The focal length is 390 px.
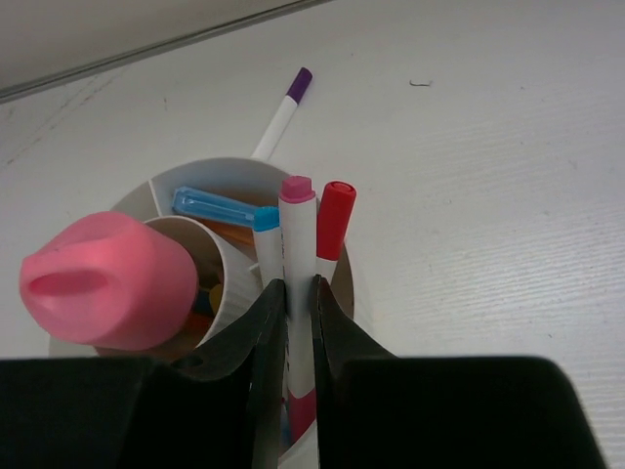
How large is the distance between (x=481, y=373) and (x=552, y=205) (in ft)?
0.801

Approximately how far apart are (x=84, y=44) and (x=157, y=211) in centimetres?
32.5

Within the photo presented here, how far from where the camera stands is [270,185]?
0.614 ft

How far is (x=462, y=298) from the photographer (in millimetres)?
229

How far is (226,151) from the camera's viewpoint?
0.315 m

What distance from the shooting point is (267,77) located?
1.097 ft

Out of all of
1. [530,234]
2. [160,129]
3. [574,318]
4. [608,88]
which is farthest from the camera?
[160,129]

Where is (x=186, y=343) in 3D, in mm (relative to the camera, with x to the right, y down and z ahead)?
(-48, 40, 143)

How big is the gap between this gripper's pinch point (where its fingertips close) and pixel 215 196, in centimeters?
7.6

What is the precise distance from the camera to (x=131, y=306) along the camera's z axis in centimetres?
11.3

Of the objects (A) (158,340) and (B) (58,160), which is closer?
(A) (158,340)

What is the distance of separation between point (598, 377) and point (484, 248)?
0.087 meters

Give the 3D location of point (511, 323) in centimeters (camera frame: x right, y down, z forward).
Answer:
(11.2, 4.9, 21.7)

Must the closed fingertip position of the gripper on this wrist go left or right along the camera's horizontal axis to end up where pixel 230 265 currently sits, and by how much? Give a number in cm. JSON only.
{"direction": "left", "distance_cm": 2.6}

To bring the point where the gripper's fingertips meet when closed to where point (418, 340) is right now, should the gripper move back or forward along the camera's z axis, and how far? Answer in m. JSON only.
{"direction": "forward", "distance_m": 0.077}

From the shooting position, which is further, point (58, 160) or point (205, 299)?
point (58, 160)

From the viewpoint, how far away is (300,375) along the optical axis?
0.160 metres

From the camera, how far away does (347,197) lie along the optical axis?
0.147 m

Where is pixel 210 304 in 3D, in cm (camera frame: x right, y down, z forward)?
(-4.0, 2.6, 14.9)

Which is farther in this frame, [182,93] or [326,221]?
[182,93]

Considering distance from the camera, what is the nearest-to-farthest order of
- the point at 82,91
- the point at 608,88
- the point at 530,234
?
the point at 530,234, the point at 608,88, the point at 82,91

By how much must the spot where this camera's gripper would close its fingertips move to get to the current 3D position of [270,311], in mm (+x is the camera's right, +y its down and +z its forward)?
(-7, 1, -41)

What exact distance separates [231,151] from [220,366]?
266mm

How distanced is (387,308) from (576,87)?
199mm

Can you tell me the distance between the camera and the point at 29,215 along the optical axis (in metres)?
0.347

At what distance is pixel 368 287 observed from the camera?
24.5 centimetres

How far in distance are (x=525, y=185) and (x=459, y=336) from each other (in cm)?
10.6
